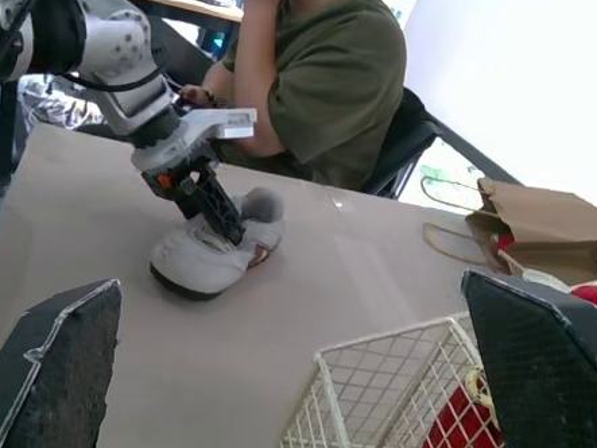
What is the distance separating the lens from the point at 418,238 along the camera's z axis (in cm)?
71.0

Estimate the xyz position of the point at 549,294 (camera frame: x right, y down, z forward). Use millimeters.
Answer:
(39, 11, 85)

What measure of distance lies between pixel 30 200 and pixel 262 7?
0.56m

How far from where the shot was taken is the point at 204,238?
0.44 metres

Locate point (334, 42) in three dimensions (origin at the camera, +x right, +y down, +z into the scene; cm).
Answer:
(5.8, -30.0, 88.7)

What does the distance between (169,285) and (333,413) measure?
0.738ft

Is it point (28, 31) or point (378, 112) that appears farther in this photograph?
point (378, 112)

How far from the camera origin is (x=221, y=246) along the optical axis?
0.45 metres

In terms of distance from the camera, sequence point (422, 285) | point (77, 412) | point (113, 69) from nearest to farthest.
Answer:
1. point (77, 412)
2. point (113, 69)
3. point (422, 285)

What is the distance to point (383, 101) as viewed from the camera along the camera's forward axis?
928 mm

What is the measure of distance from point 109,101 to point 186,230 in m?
0.12

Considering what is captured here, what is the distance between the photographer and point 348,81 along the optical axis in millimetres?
893

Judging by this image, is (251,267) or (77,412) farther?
(251,267)

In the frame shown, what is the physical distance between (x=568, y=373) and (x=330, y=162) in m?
0.89

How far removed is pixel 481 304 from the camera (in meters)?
0.10

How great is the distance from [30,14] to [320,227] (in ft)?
1.31

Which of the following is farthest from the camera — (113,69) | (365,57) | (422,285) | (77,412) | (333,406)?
(365,57)

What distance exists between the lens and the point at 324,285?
52.9 centimetres

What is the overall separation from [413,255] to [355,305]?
0.541 ft

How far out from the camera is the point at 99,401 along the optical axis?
0.09 m

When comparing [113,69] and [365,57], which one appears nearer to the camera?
[113,69]

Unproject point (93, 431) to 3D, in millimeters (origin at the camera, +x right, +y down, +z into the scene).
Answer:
(-35, 35, 85)

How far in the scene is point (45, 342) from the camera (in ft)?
0.22
